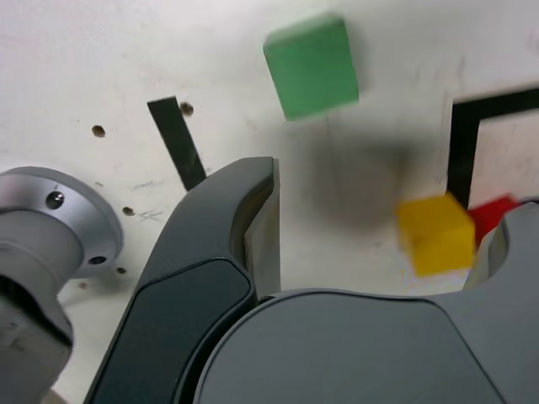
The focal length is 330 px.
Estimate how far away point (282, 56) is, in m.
0.156
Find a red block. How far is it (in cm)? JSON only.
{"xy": [487, 215], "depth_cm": 24.4}
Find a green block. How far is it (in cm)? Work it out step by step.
Position in the image: (307, 54)
Endpoints: (272, 78), (350, 55)
Size in pixels = sqrt((350 - 272)^2 + (78 - 55)^2) = 81 px
Physical size ≈ 3.8 cm
Depth = focal length * physical size / size in pixels = 330 * 3.8 / 81 = 15.5 cm
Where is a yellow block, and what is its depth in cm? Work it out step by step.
Position in the image: (436, 229)
Endpoints: (430, 198), (445, 271)
Size in pixels = sqrt((445 - 430)^2 + (271 - 198)^2) = 75 px
Physical size ≈ 5.4 cm
Depth = focal length * physical size / size in pixels = 330 * 5.4 / 75 = 23.8 cm
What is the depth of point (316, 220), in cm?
26.1
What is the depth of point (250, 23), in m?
0.184
